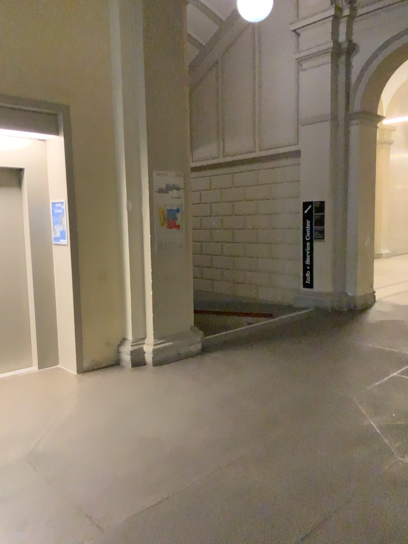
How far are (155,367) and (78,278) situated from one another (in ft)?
4.02

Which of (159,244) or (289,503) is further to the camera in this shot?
(159,244)

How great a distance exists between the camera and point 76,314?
4668 millimetres

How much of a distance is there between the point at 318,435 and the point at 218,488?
3.14 feet

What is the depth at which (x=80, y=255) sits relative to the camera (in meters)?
4.62

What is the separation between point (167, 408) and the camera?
3730 mm

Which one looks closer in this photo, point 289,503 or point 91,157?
point 289,503

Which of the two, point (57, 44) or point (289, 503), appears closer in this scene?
point (289, 503)

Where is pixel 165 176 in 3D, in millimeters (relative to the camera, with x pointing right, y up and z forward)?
(-428, 1030, 4969)

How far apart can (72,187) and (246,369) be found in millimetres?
2534

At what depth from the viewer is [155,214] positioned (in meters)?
4.85

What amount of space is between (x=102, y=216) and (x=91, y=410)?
2050 mm

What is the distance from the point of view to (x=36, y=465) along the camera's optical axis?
291 cm

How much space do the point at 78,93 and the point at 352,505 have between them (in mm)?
4209

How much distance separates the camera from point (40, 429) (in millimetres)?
3404

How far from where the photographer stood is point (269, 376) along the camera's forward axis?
4.39 metres

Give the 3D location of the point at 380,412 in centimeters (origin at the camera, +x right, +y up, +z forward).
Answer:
(139, -112, 358)

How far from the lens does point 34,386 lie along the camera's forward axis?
4.30 m

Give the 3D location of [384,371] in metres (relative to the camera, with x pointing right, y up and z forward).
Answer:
(1.74, -0.98, 4.40)

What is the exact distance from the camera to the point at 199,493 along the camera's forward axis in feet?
8.46

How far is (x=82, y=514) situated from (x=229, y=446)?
107 cm
